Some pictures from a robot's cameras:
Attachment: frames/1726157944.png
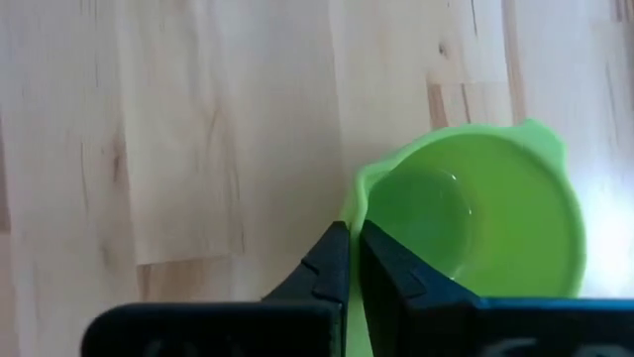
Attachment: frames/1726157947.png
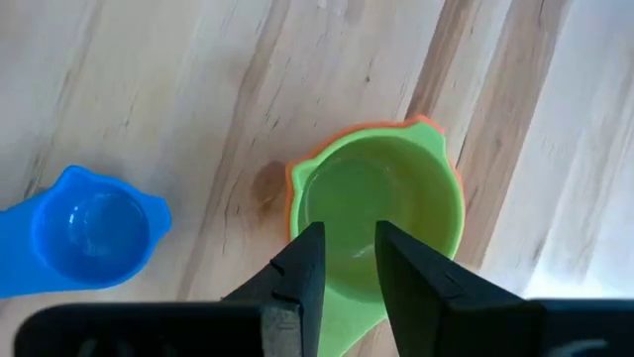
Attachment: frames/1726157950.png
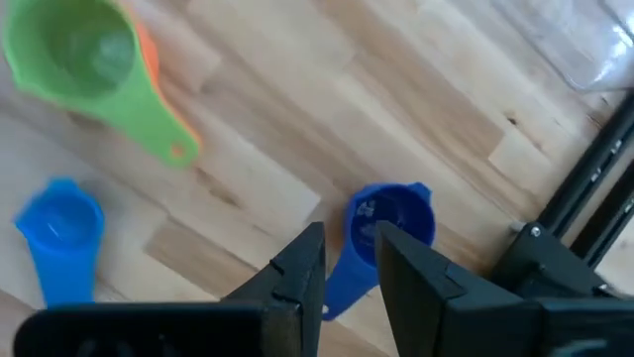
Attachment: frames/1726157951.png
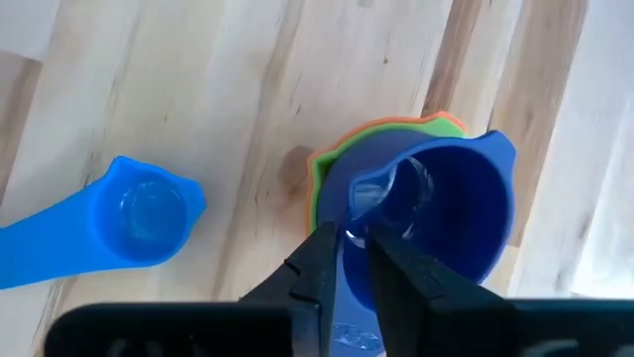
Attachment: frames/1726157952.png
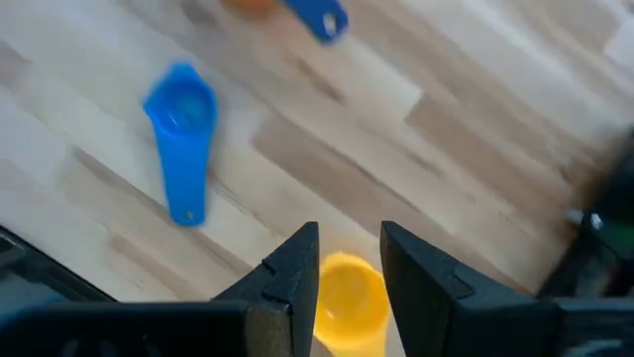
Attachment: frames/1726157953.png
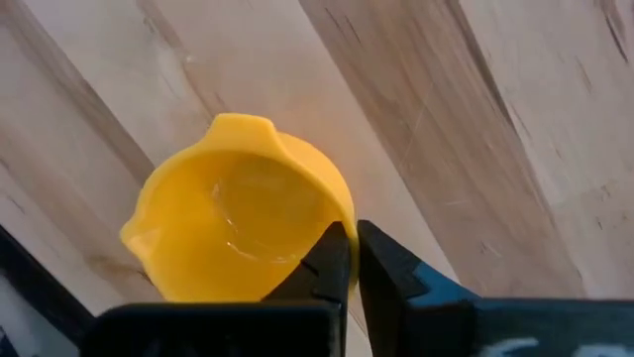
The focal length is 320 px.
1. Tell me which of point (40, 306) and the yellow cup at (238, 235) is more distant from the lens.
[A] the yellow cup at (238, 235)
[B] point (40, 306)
B
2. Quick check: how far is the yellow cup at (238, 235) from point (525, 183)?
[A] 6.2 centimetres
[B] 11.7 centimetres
B
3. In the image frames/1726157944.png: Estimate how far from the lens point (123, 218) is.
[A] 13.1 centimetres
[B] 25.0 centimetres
A
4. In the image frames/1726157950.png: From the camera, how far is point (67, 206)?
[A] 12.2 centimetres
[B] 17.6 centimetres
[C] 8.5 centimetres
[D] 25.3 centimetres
D
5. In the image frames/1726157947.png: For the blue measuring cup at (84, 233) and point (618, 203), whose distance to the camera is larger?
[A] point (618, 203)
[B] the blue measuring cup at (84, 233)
A
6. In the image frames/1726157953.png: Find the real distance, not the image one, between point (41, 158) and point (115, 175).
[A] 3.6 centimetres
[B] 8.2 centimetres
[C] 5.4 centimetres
A
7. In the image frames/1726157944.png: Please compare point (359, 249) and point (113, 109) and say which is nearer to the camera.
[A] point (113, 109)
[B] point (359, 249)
B
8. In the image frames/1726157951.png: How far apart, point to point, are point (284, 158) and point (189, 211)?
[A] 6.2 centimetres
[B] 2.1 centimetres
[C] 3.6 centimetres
A
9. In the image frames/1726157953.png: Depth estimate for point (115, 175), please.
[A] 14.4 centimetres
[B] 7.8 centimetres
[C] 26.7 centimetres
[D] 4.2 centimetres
A
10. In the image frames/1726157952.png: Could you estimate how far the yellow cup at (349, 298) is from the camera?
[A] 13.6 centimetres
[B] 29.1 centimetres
B
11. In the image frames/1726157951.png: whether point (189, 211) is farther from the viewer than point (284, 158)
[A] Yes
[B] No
B
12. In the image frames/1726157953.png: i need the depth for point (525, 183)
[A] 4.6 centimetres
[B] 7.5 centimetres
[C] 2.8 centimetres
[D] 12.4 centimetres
D
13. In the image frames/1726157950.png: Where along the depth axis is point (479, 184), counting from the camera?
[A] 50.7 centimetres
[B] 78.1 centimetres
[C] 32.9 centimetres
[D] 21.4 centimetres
C
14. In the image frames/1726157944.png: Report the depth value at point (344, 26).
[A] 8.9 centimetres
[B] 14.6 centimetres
B
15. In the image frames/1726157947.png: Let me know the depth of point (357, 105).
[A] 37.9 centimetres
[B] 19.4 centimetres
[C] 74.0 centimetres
B
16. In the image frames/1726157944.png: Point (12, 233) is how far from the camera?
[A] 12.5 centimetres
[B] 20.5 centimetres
A
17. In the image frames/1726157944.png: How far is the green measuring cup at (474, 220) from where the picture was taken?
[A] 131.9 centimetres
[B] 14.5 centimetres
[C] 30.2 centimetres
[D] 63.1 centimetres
B
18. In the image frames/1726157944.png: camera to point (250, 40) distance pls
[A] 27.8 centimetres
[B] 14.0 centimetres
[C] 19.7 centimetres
B
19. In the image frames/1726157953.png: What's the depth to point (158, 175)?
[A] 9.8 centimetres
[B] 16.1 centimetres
A
